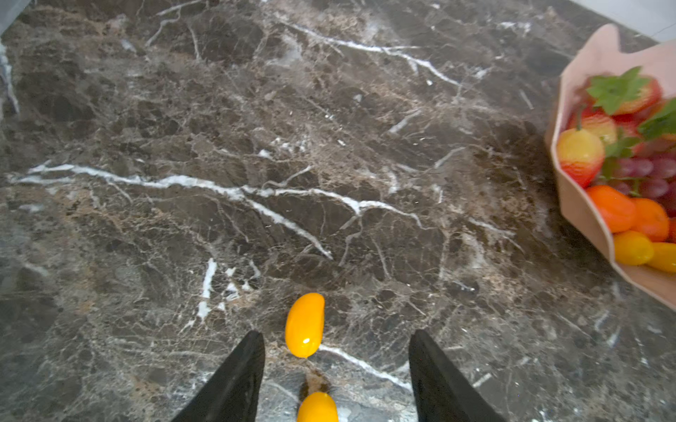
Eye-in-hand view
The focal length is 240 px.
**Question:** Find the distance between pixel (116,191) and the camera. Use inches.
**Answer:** Around 7 inches.

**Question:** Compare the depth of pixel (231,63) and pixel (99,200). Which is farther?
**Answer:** Pixel (231,63).

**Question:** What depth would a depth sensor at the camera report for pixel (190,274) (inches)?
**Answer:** Around 7 inches.

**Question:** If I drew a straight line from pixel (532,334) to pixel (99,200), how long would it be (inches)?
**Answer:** Around 14 inches.

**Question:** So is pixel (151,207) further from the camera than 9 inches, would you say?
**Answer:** No.

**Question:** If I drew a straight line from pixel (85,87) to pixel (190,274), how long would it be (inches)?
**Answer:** Around 7 inches.

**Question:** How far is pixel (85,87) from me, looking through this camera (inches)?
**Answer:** Around 8 inches.

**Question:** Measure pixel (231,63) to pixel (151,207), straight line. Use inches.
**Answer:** Around 5 inches.

